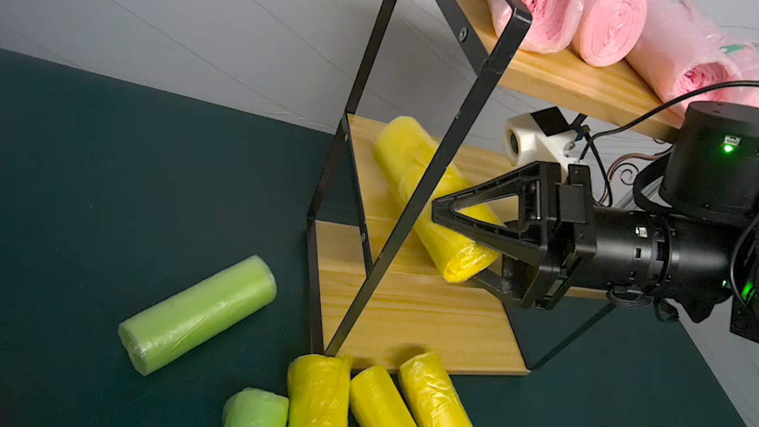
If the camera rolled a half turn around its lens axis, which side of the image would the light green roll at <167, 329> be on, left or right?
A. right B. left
A.
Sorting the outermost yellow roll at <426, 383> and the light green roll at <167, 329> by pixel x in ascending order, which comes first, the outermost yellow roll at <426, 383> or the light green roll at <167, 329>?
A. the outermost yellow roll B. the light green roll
B.
